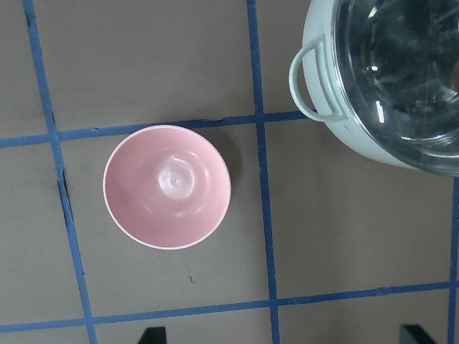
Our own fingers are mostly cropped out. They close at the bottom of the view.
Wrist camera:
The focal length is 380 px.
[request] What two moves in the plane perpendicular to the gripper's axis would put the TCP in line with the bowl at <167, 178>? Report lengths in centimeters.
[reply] 11.0 centimeters left, 5.0 centimeters up
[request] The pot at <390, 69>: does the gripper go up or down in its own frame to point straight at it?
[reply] up
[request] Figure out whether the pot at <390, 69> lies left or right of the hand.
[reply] right
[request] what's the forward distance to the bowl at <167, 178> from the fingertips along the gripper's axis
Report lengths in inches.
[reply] approximately 11.5 inches
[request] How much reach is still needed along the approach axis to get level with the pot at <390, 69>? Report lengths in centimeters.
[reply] approximately 25.9 centimeters
